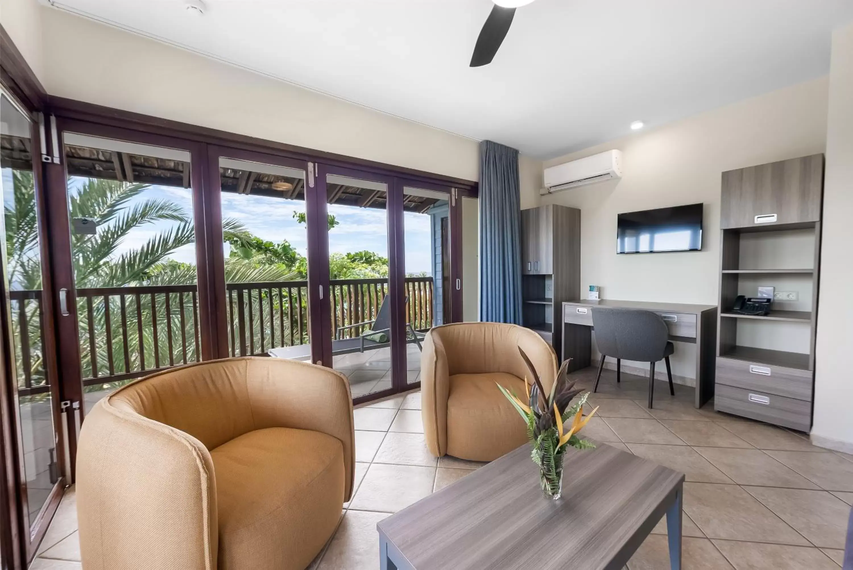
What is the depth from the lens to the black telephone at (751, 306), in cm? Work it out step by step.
Edge pixels: (733, 304), (770, 307)
True span across the view ≈ 28.2 cm
Apparent span = √((770 − 733)² + (307 − 304)²) = 37 px
Focal length ≈ 330 px
Depth = focal length × true span / apparent span = 330 × 28.2 / 37 = 251.5 cm
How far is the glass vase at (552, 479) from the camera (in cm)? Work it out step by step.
Edge pixels: (551, 454), (551, 499)
True span across the view ≈ 14.7 cm
Apparent span = 499 − 454 = 45 px
Depth = focal length × true span / apparent span = 330 × 14.7 / 45 = 107.8 cm
